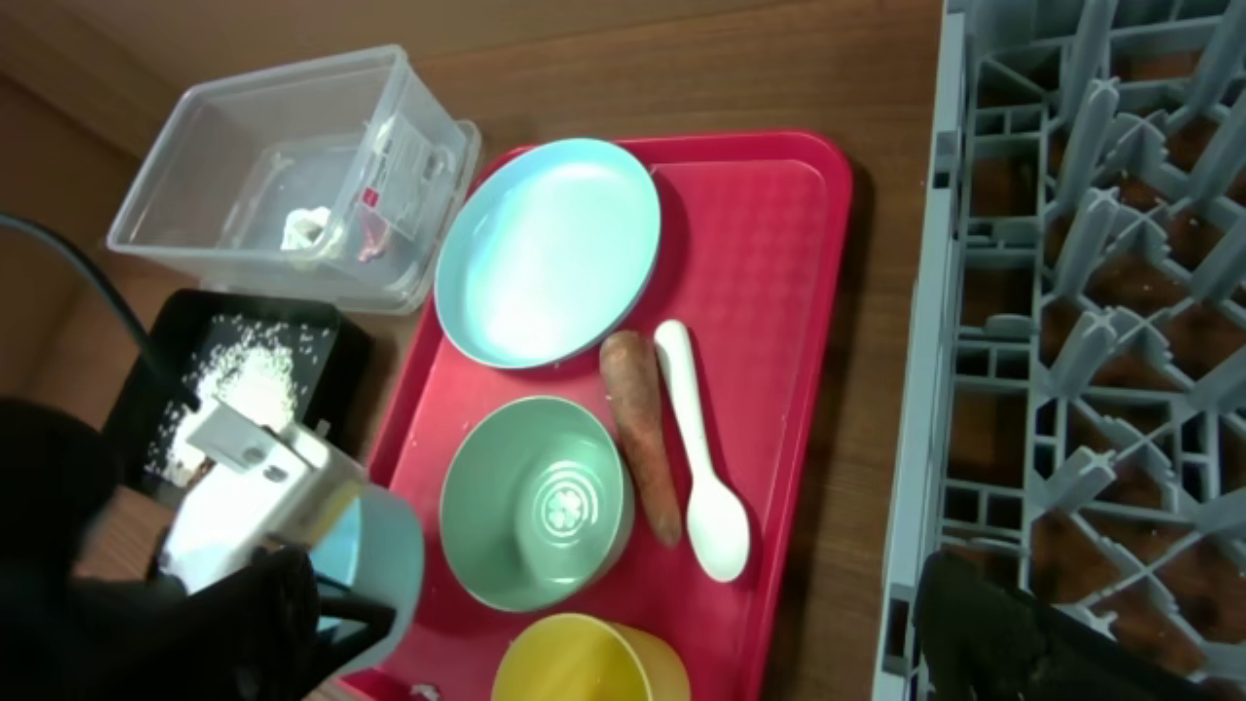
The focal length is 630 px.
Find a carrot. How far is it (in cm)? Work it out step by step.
Pixel: (629, 361)
Endpoints: (621, 331), (664, 545)
Size in the image = √((664 - 621)² + (545 - 331)²) = 218 px
Actual size ≈ 12.5 cm
Distance from the camera = focal length · actual size / size in the image = 630 · 12.5 / 218 = 36.1 cm
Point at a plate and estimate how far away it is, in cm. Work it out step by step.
Pixel: (551, 240)
Endpoints: (456, 347), (639, 164)
Size in the image = √((639 - 456)² + (347 - 164)²) = 259 px
Actual size ≈ 18.5 cm
Distance from the camera = focal length · actual size / size in the image = 630 · 18.5 / 259 = 45.0 cm
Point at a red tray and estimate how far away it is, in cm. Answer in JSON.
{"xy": [754, 187], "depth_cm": 41.7}
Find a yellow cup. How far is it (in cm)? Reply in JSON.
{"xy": [581, 659], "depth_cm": 30.9}
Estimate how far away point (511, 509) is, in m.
0.40
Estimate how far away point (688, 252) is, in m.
0.42
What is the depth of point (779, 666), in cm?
31.2
